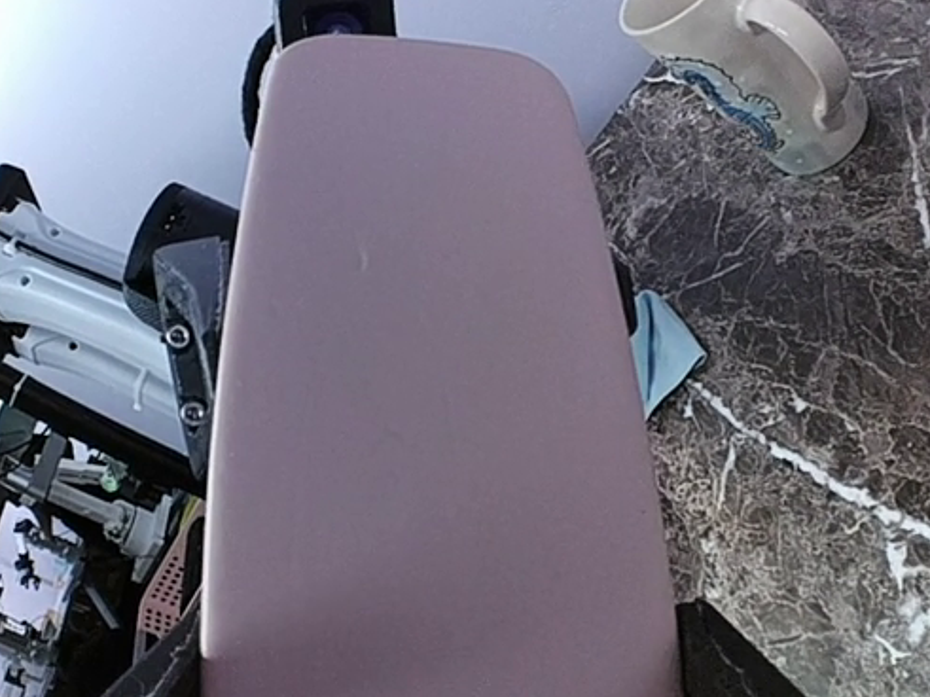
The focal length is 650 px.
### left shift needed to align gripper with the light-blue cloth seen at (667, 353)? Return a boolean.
false

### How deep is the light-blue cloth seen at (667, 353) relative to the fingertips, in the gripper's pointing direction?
About 26.3 cm.

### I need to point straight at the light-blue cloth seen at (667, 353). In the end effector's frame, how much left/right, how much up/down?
12.8 cm to the right / 9.5 cm down.

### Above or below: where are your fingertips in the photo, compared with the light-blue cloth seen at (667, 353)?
Below.

